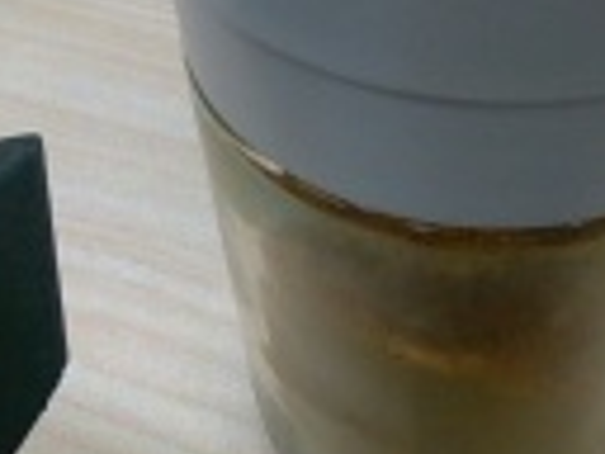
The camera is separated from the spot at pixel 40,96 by 23.8 cm.
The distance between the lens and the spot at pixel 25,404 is 9.3 cm.
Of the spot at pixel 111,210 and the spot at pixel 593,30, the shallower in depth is the spot at pixel 593,30.
